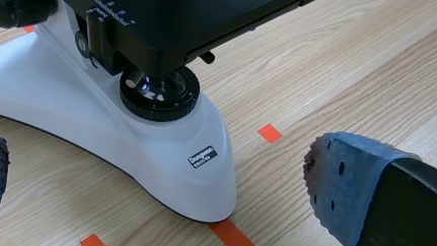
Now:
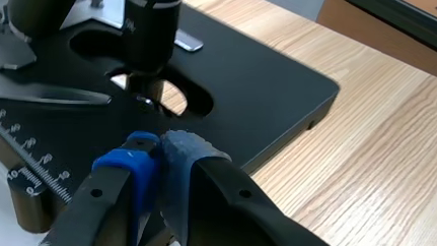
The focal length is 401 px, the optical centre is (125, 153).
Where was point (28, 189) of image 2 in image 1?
[99, 18]
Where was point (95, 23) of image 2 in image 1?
out of view
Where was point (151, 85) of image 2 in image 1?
out of view
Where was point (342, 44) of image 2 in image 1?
out of view
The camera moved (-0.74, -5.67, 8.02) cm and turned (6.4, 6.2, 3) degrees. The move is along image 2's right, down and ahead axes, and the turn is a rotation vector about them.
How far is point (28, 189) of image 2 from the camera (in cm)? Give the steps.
In image 1: (99, 18)
Lens distortion: small
With the camera's turn undone = (99, 18) rotated by (-6.4, -6.2, -3) degrees = (51, 67)
Parallax in y = 67 - 189 = -122 px
Pixels from centre = 67 - 153 = -86 px
Depth = (focal length · move down - pixels from centre · move ahead) / parallax = (401 · (-5.67) - (-86) · 8.02) / (-122) = (-2273.67 - (-689.72)) / (-122) = -1583.95 / (-122) = 13.0 cm
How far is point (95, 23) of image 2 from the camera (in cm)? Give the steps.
In image 1: out of view, so can't triangulate
Depth ≈ 20.6 cm
